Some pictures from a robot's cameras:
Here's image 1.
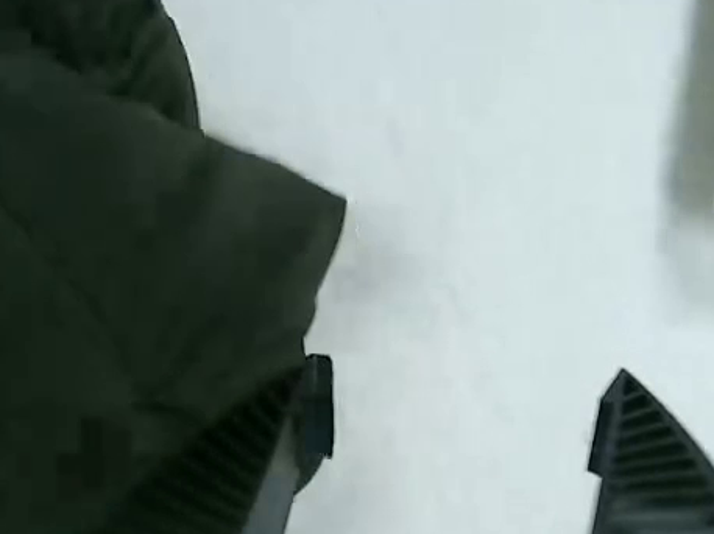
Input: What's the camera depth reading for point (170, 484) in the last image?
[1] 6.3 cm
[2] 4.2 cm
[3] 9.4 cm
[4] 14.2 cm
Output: [3]
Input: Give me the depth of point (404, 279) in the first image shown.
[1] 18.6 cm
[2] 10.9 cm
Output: [1]
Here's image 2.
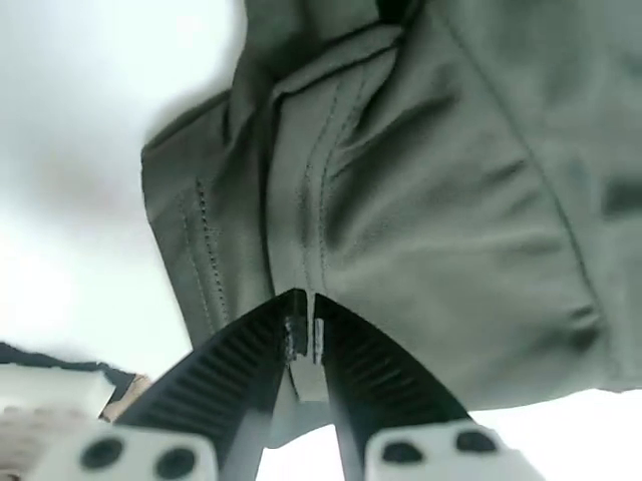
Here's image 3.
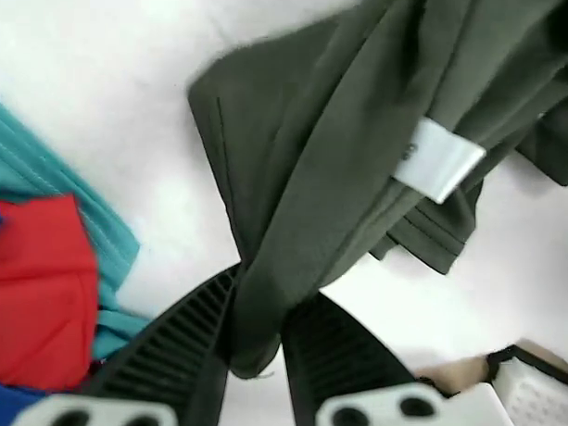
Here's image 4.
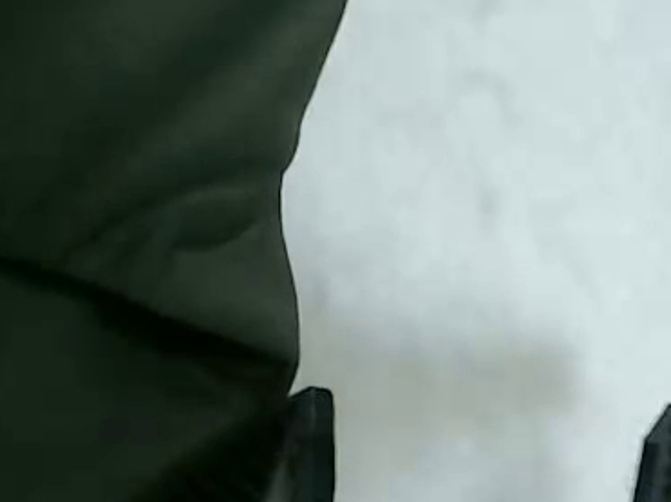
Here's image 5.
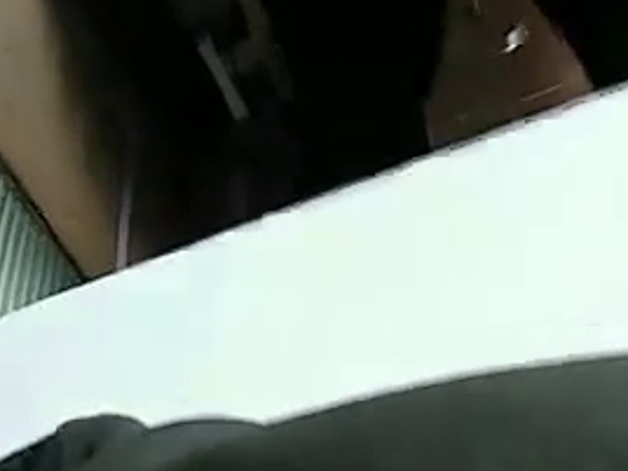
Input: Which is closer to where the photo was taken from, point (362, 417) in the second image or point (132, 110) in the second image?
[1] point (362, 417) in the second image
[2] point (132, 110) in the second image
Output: [1]
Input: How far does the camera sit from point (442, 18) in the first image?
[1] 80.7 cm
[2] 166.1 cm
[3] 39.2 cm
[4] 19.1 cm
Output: [4]
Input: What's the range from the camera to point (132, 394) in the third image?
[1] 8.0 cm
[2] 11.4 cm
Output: [1]
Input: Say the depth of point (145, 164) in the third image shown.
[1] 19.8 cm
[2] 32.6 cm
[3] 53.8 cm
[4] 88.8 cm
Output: [1]
